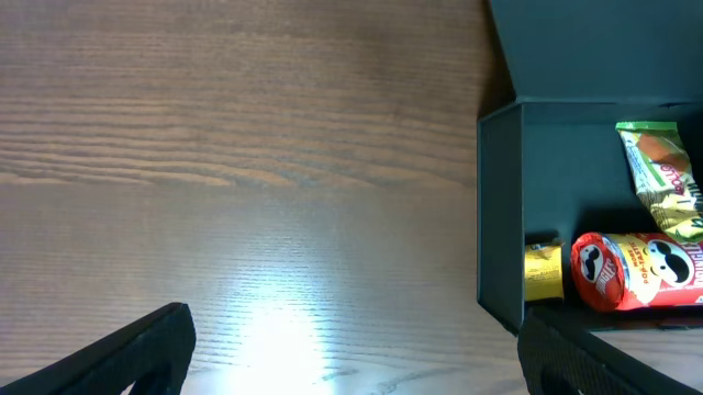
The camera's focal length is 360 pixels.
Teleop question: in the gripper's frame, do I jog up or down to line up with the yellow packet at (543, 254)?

Down

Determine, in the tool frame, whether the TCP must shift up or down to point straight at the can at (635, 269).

Down

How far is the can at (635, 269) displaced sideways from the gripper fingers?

Right 22.8 cm

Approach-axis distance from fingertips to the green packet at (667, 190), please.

22.5 cm

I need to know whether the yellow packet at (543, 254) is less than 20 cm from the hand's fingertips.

No

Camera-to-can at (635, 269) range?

28.6 cm

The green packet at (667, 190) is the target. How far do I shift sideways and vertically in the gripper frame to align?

Right 28.8 cm, down 6.4 cm

